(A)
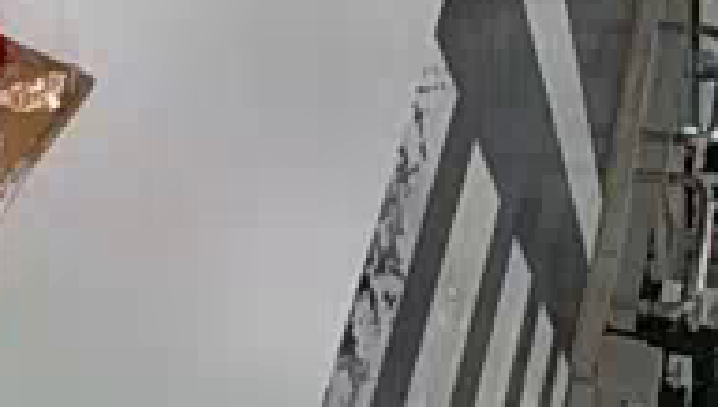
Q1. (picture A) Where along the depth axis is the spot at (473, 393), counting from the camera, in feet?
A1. 12.5ft.

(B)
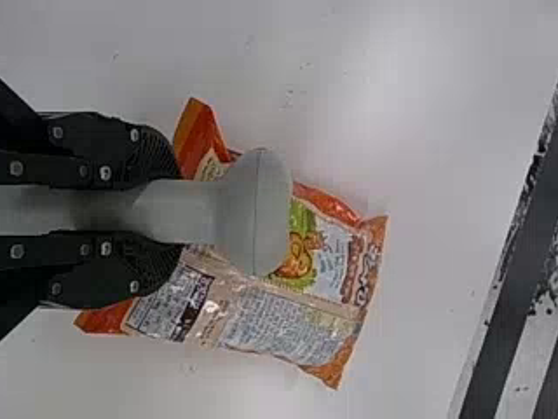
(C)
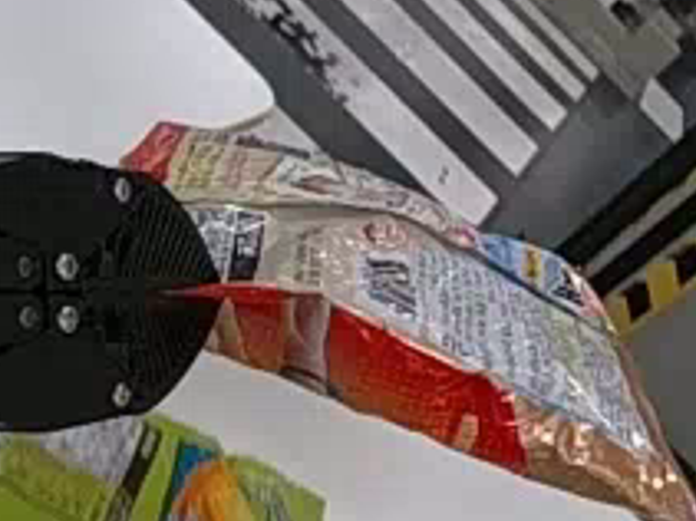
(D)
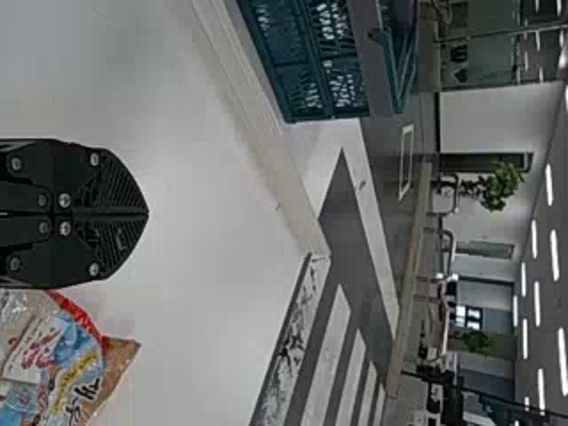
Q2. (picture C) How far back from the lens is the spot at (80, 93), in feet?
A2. 1.5ft.

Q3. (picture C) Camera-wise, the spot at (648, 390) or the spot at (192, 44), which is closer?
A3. The spot at (192, 44).

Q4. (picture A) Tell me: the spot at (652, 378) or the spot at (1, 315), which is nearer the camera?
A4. The spot at (1, 315).

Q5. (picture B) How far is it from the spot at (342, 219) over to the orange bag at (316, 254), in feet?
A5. 0.2ft.

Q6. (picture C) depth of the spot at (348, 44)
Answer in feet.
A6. 9.2ft.

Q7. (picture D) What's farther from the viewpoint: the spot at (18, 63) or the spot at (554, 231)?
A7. The spot at (554, 231).

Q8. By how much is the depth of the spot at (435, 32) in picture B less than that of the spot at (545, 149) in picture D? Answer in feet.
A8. 29.3ft.

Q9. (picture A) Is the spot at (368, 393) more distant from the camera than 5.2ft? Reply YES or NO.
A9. YES.

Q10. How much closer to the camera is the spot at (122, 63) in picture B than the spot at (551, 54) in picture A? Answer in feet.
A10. 13.6ft.

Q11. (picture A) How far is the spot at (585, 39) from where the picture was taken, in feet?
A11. 17.2ft.

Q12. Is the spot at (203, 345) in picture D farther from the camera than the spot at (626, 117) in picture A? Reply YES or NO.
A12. NO.

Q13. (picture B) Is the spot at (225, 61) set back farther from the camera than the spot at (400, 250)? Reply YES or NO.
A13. NO.

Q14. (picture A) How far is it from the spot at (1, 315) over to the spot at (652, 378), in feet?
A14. 22.0ft.

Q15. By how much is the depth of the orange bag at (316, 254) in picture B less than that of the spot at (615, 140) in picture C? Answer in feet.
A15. 14.2ft.

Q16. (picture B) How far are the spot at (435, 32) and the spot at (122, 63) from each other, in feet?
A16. 1.1ft.

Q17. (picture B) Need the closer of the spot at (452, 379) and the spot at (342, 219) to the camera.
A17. The spot at (342, 219).

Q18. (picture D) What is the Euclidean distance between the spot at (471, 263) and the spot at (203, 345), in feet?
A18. 46.9ft.

